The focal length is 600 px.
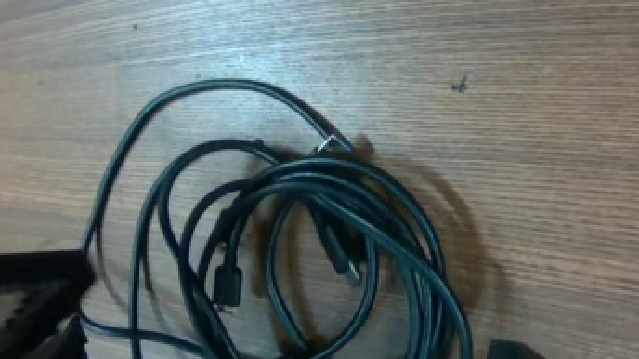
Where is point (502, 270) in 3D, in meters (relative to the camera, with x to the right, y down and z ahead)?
(0.082, 0.040, 0.276)

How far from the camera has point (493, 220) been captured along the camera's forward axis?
0.277 meters

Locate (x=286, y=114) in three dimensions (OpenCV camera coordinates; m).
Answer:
(-0.018, -0.035, 0.325)

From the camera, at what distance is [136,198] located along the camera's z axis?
381mm

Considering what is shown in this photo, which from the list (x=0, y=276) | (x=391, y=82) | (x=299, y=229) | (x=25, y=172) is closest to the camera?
(x=0, y=276)

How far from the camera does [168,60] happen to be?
1.189 feet

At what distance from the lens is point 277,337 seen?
335mm

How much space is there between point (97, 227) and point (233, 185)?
0.120 metres

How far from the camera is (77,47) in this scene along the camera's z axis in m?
0.401

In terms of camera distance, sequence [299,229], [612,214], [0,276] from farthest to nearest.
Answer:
[299,229] → [612,214] → [0,276]

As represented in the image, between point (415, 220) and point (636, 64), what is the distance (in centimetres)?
11.3

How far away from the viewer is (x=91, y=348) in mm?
407

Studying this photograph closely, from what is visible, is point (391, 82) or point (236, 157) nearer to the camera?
point (391, 82)

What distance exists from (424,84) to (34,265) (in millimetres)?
189

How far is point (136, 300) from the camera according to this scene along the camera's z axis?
1.249 ft

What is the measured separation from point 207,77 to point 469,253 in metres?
0.177

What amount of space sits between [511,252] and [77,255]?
189mm

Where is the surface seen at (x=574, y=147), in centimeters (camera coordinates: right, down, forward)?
(10.8, -1.4, 25.9)

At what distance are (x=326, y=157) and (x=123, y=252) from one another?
6.69 inches

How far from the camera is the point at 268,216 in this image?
33.3 cm

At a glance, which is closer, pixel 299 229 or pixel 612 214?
pixel 612 214

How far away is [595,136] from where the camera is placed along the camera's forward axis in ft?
0.837

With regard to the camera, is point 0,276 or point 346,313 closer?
point 0,276
